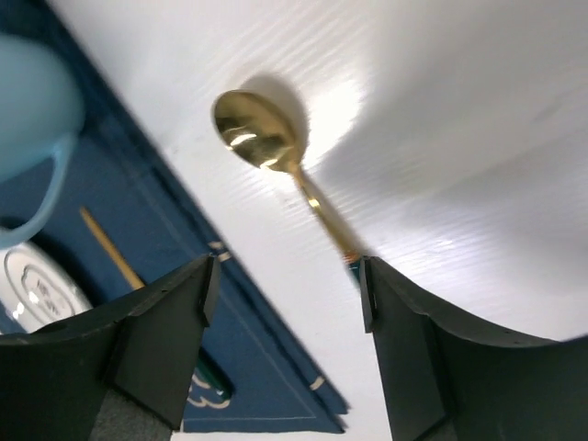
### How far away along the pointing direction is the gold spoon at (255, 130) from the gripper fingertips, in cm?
It's 6.1 centimetres.

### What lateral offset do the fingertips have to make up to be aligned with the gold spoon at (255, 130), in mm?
About 17 millimetres to the left, I think.

